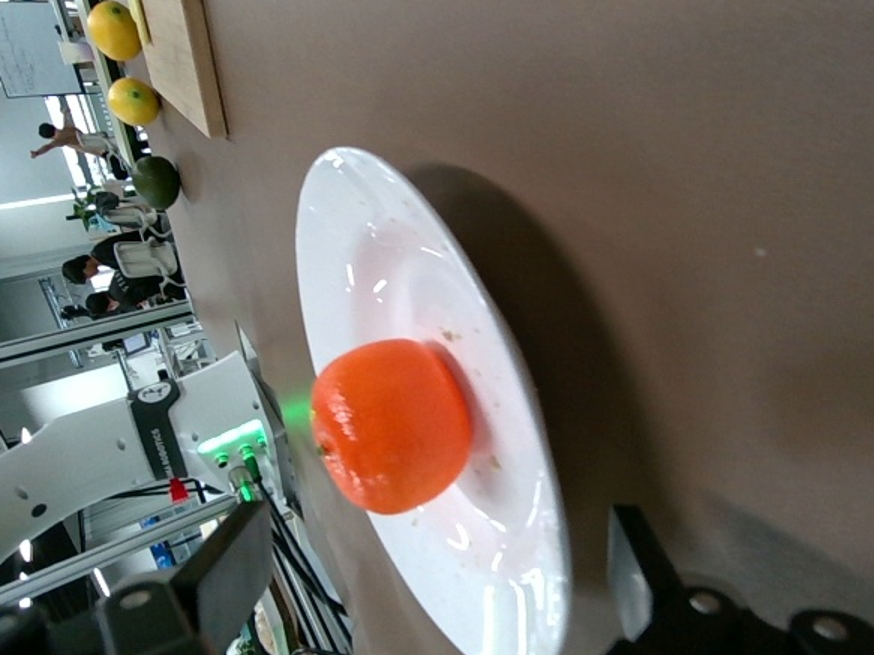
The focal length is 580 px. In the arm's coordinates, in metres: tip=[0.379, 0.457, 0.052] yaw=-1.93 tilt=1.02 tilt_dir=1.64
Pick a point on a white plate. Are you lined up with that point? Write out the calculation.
White plate: pixel (481, 552)
Where the gripper would land if it went straight down: (532, 472)
Gap right in the picture ~ -0.028 m
Gap up in the picture ~ -0.062 m
Picture right, in the arm's axes = (cos(yaw), sin(yaw)) = (cos(-1.93), sin(-1.93)) = (-0.352, -0.936)
Picture up, in the arm's axes = (-sin(yaw), cos(yaw)) = (0.936, -0.352)
Move = gap right * picture right + gap up * picture up = -0.028 * (-0.352, -0.936) + (-0.062) * (0.936, -0.352) = (-0.048, 0.048) m
Goal = tip + move = (0.379, 0.457) + (-0.048, 0.048) = (0.331, 0.505) m
Length of the move = sqrt((-0.048)**2 + 0.048**2) = 0.068 m
Lined up (within 0.02 m)? 0.068 >= 0.02, so no
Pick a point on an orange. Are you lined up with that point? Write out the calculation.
Orange: pixel (392, 417)
Where the gripper would land if it went straight down: (532, 472)
Gap right in the picture ~ -0.046 m
Gap up in the picture ~ 0.004 m
Picture right, in the arm's axes = (cos(yaw), sin(yaw)) = (cos(-1.93), sin(-1.93)) = (-0.352, -0.936)
Picture up, in the arm's axes = (-sin(yaw), cos(yaw)) = (0.936, -0.352)
Move = gap right * picture right + gap up * picture up = -0.046 * (-0.352, -0.936) + 0.004 * (0.936, -0.352) = (0.020, 0.042) m
Goal = tip + move = (0.379, 0.457) + (0.020, 0.042) = (0.399, 0.499) m
Length of the move = sqrt(0.020**2 + 0.042**2) = 0.047 m
Lined up (within 0.02 m)? 0.047 >= 0.02, so no
